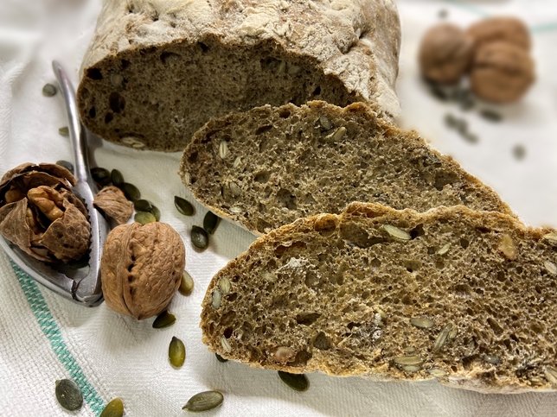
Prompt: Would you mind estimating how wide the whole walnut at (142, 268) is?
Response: 3.8 centimeters.

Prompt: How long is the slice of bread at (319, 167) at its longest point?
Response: 13.4 centimeters.

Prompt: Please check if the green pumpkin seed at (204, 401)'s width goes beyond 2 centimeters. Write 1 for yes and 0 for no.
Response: 0

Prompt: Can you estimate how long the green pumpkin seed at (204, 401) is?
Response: 1.6 centimeters.

